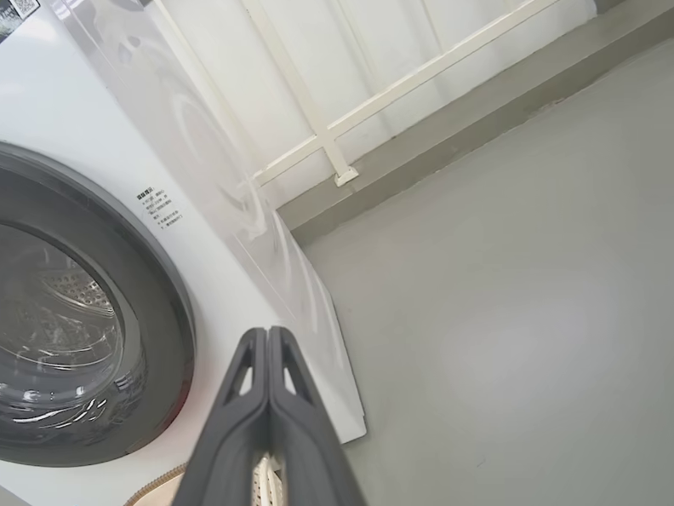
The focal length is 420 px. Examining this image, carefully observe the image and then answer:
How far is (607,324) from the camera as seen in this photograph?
68.6 centimetres

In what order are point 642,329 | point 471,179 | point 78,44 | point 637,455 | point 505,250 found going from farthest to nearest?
point 471,179, point 505,250, point 642,329, point 637,455, point 78,44

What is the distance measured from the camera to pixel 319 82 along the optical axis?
4.571 feet

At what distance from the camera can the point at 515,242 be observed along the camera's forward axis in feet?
3.169

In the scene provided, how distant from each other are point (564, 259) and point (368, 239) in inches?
23.67

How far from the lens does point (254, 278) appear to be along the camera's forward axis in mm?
521

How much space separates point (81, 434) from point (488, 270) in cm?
82.2

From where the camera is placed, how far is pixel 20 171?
382mm

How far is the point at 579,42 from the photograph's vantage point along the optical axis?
1.433 metres

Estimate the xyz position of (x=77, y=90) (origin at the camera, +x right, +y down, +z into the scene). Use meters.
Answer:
(-0.257, -0.164, 0.395)

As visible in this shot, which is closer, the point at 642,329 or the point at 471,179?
the point at 642,329

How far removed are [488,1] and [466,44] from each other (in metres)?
0.132

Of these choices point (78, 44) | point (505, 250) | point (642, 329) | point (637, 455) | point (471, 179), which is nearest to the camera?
point (78, 44)

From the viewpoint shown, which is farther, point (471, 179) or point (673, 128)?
point (471, 179)

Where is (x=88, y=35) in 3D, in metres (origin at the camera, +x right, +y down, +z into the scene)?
(-0.259, -0.231, 0.424)

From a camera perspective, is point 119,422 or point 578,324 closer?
point 119,422

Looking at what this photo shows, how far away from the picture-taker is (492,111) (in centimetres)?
136.1

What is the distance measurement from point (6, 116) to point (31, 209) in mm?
95

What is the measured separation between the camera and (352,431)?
2.083 feet

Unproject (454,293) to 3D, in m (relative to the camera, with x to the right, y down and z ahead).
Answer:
(0.239, 0.087, 0.934)

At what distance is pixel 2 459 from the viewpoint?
1.664 feet

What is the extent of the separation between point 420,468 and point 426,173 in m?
0.985

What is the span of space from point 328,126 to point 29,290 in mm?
1120
